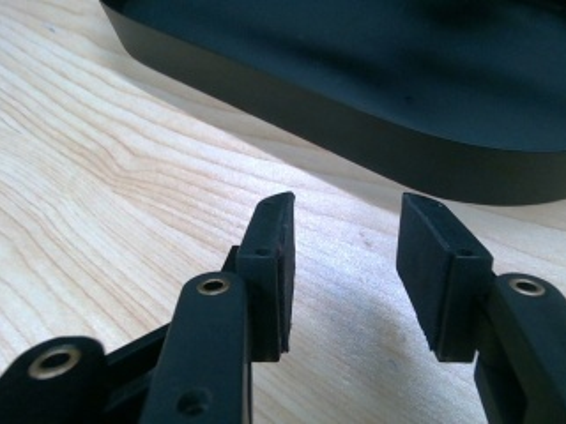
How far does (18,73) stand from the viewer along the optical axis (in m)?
0.221

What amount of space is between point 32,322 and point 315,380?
0.317ft

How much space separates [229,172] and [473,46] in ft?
0.447

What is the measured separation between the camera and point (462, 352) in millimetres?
75

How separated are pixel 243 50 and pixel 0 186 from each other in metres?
0.128

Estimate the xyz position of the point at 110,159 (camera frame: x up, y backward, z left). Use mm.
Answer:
(23, -174, 75)

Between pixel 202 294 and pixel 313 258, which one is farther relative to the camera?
pixel 313 258

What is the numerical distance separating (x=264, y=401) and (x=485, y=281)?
7.3cm

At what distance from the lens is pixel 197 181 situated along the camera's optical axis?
161mm

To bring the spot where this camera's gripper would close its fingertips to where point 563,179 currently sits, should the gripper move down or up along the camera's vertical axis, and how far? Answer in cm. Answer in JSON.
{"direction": "up", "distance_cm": 1.7}

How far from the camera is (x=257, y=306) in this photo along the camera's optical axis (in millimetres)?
75

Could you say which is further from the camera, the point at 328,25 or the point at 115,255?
the point at 328,25

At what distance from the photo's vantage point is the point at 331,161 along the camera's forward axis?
0.517ft

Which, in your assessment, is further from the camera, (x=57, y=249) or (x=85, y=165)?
(x=85, y=165)

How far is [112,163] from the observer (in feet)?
0.568

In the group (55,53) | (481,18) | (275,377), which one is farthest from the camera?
(55,53)

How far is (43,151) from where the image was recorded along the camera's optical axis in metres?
0.183

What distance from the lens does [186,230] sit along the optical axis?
14.8cm

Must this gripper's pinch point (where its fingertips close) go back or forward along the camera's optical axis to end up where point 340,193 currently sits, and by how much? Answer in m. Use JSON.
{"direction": "forward", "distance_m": 0.037}

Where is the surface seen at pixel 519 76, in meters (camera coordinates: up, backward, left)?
(0.063, -0.168, -0.109)

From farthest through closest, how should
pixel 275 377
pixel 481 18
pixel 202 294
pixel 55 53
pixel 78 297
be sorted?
pixel 55 53 > pixel 481 18 > pixel 78 297 > pixel 275 377 > pixel 202 294

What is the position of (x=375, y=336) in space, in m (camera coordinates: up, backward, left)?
(-0.039, -0.117, -0.029)

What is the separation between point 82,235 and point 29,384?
0.355ft

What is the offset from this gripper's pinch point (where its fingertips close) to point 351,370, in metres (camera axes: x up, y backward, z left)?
(-0.040, -0.001, -0.002)

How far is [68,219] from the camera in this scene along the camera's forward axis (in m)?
0.158

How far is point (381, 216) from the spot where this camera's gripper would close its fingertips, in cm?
3.4

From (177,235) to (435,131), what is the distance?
0.112 m
